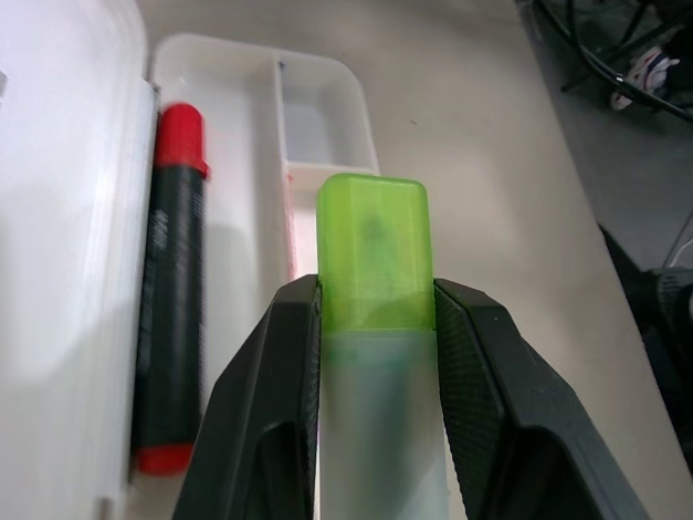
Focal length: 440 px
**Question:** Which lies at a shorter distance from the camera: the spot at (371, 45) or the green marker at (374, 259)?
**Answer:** The green marker at (374, 259).

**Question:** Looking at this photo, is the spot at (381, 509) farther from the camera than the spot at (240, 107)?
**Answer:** No.

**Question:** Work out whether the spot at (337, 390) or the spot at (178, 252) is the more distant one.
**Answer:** The spot at (178, 252).

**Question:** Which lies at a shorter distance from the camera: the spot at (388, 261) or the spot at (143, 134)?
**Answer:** The spot at (388, 261).

